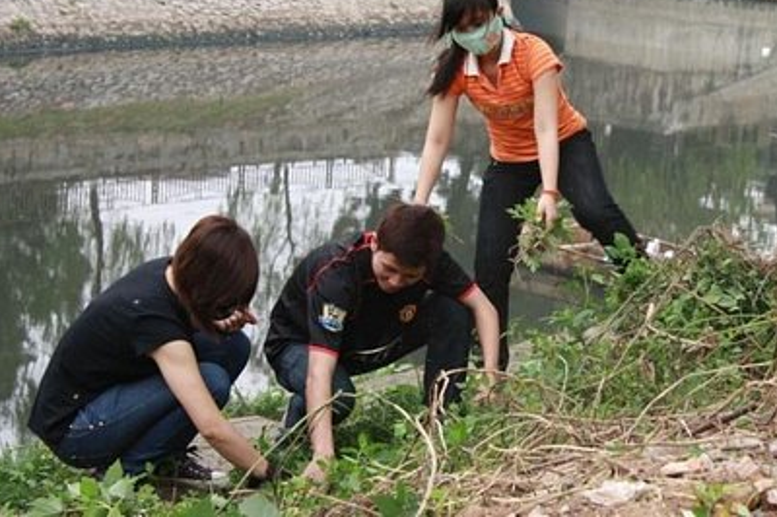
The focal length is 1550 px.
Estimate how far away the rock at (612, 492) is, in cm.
361.9
